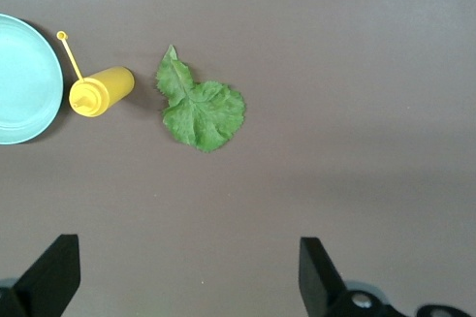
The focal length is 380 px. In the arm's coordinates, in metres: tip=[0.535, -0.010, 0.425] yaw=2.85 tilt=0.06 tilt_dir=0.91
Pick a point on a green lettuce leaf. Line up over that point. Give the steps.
Green lettuce leaf: pixel (203, 114)
Spot straight below the gripper: (214, 101)
Gap right in the picture: about -0.018 m
Gap up in the picture: about -0.021 m
Picture right, in the arm's axes = (cos(yaw), sin(yaw)) = (cos(2.85), sin(2.85)) = (-0.958, 0.287)
Picture up, in the arm's axes = (-sin(yaw), cos(yaw)) = (-0.287, -0.958)
Move = gap right * picture right + gap up * picture up = -0.018 * (-0.958, 0.287) + (-0.021) * (-0.287, -0.958) = (0.023, 0.015) m
New position = tip + move = (0.535, -0.010) + (0.023, 0.015) = (0.558, 0.005) m
Length of the move = sqrt(0.023^2 + 0.015^2) = 0.027 m
Lined up before the move (within 0.02 m)? 0.027 >= 0.02, so no
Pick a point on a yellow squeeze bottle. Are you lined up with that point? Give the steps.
Yellow squeeze bottle: pixel (93, 93)
Spot straight below the gripper: (214, 101)
Gap right in the picture: about -0.136 m
Gap up in the picture: about 0.031 m
Picture right, in the arm's axes = (cos(yaw), sin(yaw)) = (cos(2.85), sin(2.85)) = (-0.958, 0.287)
Picture up, in the arm's axes = (-sin(yaw), cos(yaw)) = (-0.287, -0.958)
Move = gap right * picture right + gap up * picture up = -0.136 * (-0.958, 0.287) + 0.031 * (-0.287, -0.958) = (0.121, -0.069) m
New position = tip + move = (0.535, -0.010) + (0.121, -0.069) = (0.656, -0.079) m
Length of the move = sqrt(0.121^2 + (-0.069)^2) = 0.139 m
Lined up (within 0.02 m)? 0.139 >= 0.02, so no
